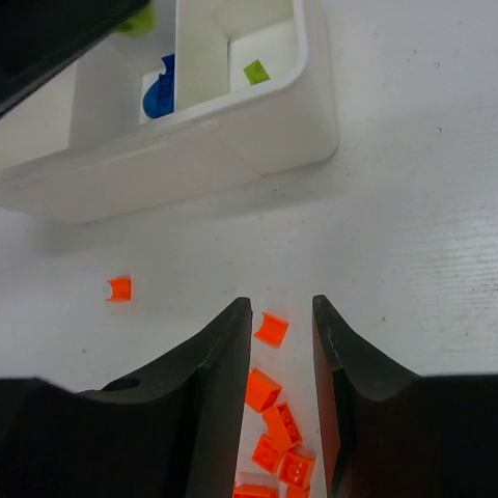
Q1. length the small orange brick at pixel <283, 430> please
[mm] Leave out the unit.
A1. 24

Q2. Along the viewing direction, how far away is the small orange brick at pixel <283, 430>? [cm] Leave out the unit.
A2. 22.4

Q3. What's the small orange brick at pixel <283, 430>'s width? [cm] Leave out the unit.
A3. 1.6

